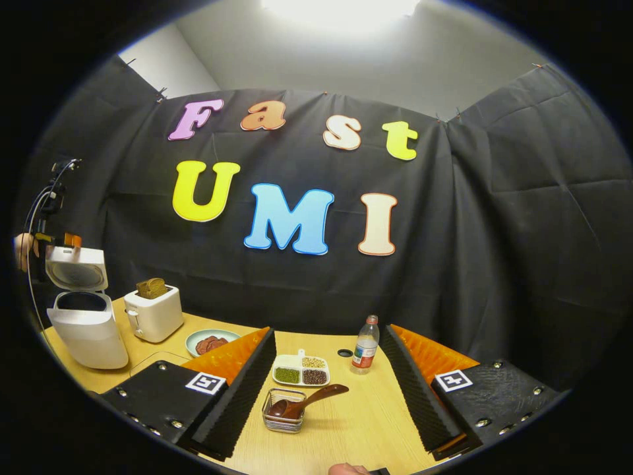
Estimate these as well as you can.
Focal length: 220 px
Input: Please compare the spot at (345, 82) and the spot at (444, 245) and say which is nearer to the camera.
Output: the spot at (444, 245)
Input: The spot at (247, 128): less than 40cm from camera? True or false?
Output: false
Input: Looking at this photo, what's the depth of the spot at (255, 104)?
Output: 90.3cm
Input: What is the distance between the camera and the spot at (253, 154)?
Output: 87.8cm
